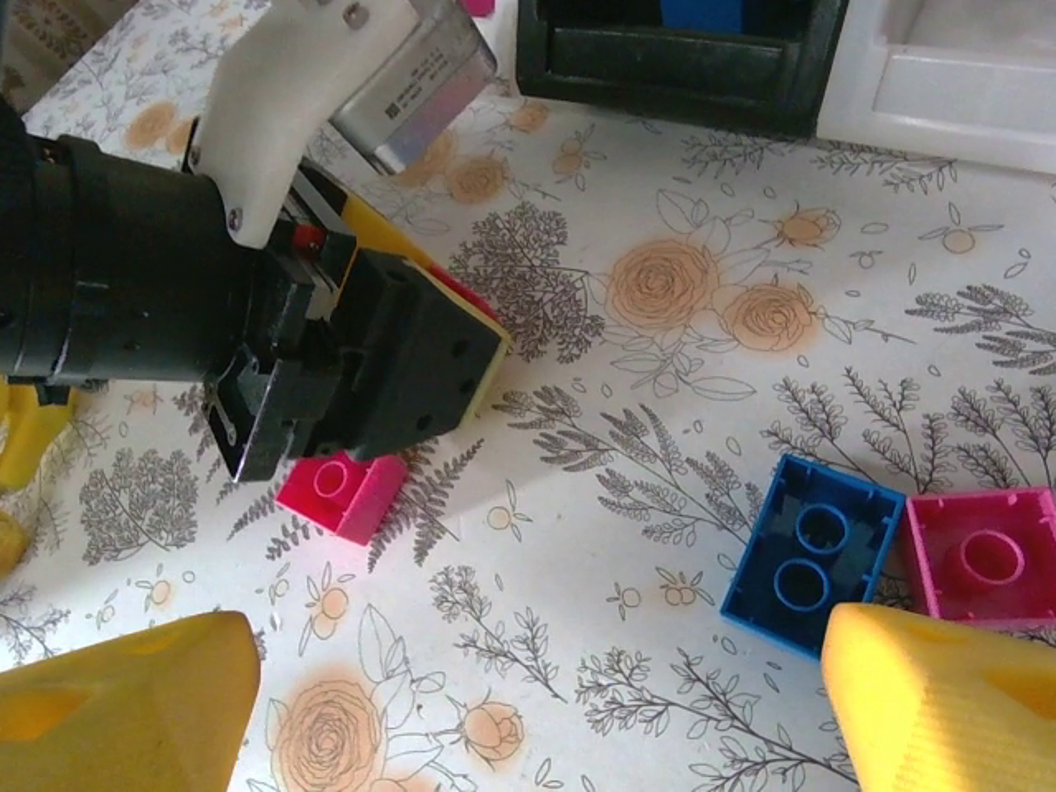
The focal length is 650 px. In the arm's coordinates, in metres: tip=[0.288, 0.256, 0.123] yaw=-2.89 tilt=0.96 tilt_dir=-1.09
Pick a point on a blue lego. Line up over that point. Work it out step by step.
Blue lego: pixel (812, 553)
Where the gripper would land: (654, 686)
Offset right in the picture ~ 0.047 m
Offset up in the picture ~ 0.029 m
Picture right, in the arm's axes = (cos(yaw), sin(yaw)) = (cos(-2.89), sin(-2.89)) = (-0.969, -0.249)
Picture up, in the arm's axes = (-sin(yaw), cos(yaw)) = (0.249, -0.969)
Move = offset right * picture right + offset up * picture up = 0.047 * (-0.969, -0.249) + 0.029 * (0.249, -0.969) = (-0.038, -0.040) m
Goal = tip + move = (0.288, 0.256) + (-0.038, -0.040) = (0.250, 0.216) m
Distance to move = sqrt((-0.038)**2 + (-0.040)**2) = 0.055 m
Lined up before the move (within 0.02 m)? 0.055 >= 0.02, so no
